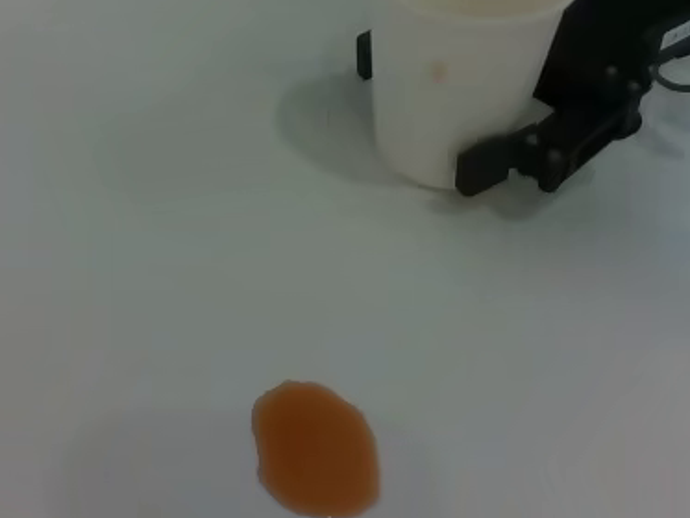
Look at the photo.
The depth of the white paper cup located at <465, 36> is 0.368 metres.
The depth of the spot at pixel <393, 504> is 0.316 metres.
The spot at pixel <6, 504> lies at roughly 0.290 metres from the camera.
The depth of the spot at pixel <37, 293> is 0.346 metres.
Of the spot at pixel <450, 128> and the spot at pixel <444, 498>, the one sitting further away is the spot at pixel <450, 128>.
